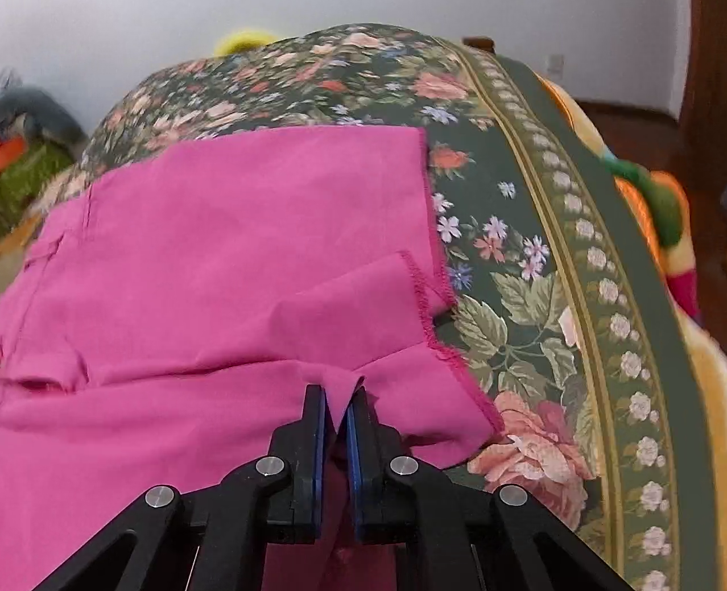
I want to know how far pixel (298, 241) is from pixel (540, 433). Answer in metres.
0.136
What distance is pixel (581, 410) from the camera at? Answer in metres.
0.114
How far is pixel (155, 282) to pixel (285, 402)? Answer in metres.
0.112
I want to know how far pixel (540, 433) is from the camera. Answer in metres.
0.112
